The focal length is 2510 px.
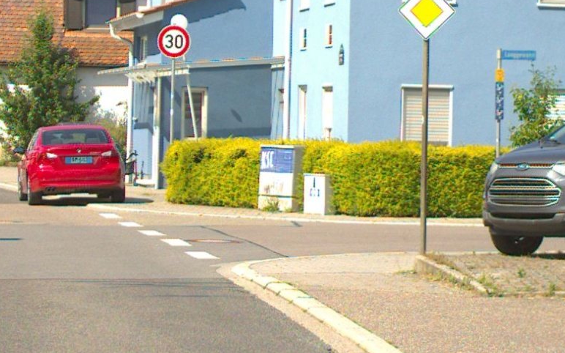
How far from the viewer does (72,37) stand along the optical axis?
2976 inches

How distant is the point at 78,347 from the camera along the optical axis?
16462 millimetres

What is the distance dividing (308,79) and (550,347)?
114ft

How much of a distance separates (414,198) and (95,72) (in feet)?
122

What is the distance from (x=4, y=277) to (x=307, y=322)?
21.2 feet

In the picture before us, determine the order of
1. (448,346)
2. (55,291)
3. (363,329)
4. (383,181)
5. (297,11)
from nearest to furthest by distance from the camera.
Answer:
(448,346), (363,329), (55,291), (383,181), (297,11)

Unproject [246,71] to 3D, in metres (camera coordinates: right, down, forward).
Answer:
(-0.80, -2.31, 55.59)

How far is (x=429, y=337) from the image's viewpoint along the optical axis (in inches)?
664

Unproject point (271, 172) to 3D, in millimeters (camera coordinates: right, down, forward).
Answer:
(-181, -62, 42865)

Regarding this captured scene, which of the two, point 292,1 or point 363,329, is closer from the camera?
point 363,329

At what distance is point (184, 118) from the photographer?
55298 mm

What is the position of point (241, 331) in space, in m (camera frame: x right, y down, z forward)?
(-0.29, 1.09, 17.85)

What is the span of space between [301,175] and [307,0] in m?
12.9

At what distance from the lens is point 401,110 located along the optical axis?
45555 millimetres

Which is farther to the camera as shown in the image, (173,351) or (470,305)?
(470,305)

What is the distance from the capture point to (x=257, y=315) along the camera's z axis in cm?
1921

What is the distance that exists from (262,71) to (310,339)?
38.6 meters

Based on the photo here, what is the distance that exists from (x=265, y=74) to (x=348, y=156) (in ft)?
47.4

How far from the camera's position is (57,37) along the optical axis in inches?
2992

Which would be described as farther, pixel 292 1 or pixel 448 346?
pixel 292 1

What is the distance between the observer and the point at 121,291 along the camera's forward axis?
21981 mm

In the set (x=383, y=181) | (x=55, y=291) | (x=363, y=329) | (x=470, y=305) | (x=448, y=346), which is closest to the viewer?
(x=448, y=346)

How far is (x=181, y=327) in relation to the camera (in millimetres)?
18104
